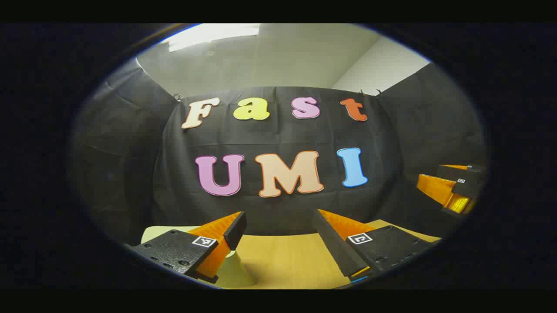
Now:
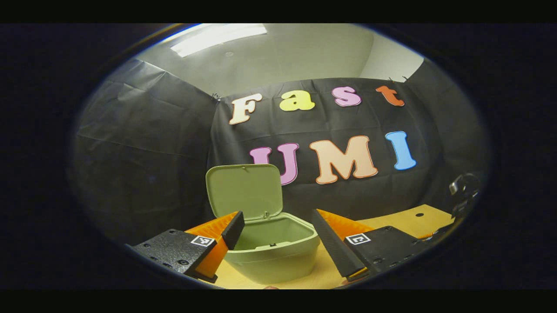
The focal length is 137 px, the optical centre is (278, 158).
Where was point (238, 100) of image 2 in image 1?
[195, 103]
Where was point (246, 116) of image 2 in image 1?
[199, 121]
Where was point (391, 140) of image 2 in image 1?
[343, 157]
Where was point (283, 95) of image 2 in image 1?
[240, 102]
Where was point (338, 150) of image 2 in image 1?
[284, 165]
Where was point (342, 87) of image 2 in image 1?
[304, 98]
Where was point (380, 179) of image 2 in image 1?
[326, 195]
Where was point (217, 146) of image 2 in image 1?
[168, 150]
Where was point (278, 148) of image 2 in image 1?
[224, 158]
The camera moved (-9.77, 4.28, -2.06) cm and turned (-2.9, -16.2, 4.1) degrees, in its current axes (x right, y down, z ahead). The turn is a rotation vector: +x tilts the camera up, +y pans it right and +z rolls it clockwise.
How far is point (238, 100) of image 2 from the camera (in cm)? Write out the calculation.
Match in image 1: (195, 103)
Lens distortion: too large to triangulate
Depth by eye: about 108.2 cm
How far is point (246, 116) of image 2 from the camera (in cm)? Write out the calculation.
Match in image 1: (199, 121)
Lens distortion: too large to triangulate
Depth by eye: about 98.0 cm
